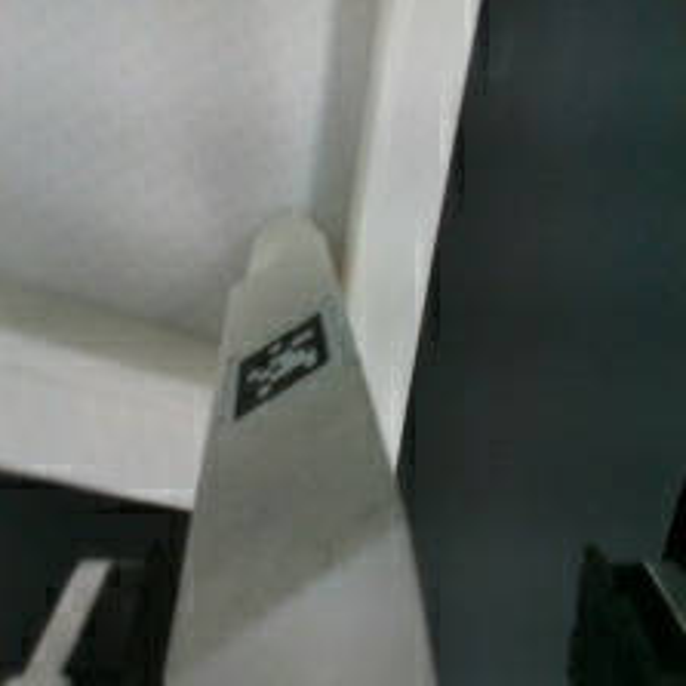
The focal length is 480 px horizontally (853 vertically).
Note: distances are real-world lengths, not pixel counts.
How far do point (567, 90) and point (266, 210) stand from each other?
12.3 centimetres

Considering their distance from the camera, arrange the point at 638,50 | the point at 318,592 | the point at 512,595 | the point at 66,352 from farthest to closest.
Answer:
the point at 512,595 > the point at 638,50 > the point at 66,352 > the point at 318,592

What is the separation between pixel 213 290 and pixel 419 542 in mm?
114

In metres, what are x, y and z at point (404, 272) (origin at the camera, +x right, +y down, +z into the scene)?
(0.022, -0.014, 0.171)

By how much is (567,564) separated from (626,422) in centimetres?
4.8

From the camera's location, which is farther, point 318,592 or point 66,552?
point 66,552

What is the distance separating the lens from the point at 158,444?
17.1 centimetres

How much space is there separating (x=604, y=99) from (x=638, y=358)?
72 millimetres

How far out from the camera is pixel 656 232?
212 mm

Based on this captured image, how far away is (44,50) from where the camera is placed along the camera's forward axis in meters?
0.165

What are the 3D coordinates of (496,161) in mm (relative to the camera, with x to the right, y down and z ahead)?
(62, -41, 196)

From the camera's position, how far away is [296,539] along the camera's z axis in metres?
0.074

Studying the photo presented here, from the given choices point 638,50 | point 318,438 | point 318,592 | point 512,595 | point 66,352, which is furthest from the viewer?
point 512,595

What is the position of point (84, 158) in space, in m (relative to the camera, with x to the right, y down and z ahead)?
(-0.092, -0.037, 0.174)

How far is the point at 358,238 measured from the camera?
16.7 centimetres

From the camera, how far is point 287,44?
17.5cm

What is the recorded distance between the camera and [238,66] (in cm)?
17.5

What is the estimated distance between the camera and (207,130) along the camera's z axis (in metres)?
0.178

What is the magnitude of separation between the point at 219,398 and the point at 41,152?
0.349 feet

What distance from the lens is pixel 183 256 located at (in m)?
0.186

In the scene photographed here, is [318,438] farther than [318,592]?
Yes

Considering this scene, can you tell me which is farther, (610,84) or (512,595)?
(512,595)
